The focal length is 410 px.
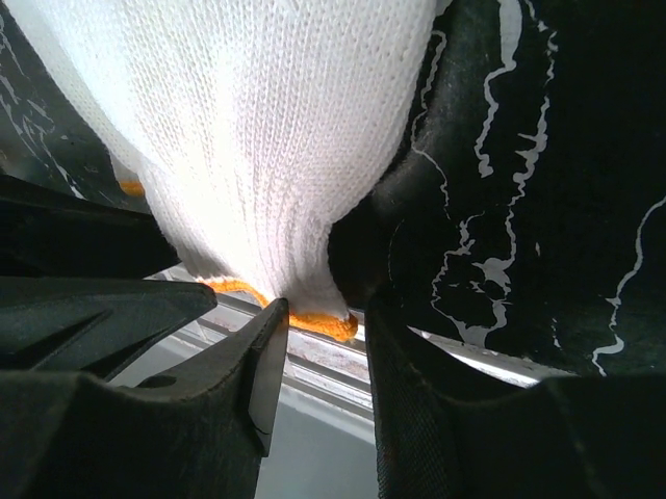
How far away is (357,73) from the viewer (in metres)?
0.095

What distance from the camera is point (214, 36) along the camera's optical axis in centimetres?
10.1

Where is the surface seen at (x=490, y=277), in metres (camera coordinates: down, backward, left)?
(0.007, -0.116, -0.045)

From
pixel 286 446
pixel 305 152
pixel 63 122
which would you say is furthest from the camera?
pixel 286 446

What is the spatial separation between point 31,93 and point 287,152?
6.15 inches

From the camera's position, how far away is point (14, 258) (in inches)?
6.11

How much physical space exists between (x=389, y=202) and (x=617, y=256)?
0.058m

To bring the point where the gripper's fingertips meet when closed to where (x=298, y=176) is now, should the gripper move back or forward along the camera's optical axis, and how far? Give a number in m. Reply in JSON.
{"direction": "back", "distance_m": 0.033}

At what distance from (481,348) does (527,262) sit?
4.1 centimetres

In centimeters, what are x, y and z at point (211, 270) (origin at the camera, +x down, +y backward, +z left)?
(0.7, -16.3, 4.9)

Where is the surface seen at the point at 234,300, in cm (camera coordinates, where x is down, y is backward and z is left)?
(2.4, -20.7, 5.0)

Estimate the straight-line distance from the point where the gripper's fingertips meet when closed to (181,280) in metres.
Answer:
0.101

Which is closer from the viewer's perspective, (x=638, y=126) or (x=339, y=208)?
(x=638, y=126)

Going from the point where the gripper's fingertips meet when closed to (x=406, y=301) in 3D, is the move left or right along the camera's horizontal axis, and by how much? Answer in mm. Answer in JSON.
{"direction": "right", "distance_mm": 27}

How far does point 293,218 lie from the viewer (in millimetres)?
125

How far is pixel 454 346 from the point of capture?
14.2 cm

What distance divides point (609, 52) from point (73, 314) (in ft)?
0.531

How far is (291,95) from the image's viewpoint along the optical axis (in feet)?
0.336

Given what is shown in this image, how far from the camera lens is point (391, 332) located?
0.107 metres

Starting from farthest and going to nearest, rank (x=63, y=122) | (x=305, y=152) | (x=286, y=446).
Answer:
1. (x=286, y=446)
2. (x=63, y=122)
3. (x=305, y=152)

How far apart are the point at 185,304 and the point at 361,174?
84 mm

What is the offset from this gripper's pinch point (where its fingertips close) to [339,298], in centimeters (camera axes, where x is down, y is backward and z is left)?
(-0.3, -0.2, -0.5)

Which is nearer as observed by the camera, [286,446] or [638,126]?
[638,126]

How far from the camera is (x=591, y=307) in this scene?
0.105 metres

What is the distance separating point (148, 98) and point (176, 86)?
0.011m

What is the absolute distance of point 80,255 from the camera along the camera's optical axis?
0.163 m

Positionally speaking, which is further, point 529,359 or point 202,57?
point 529,359
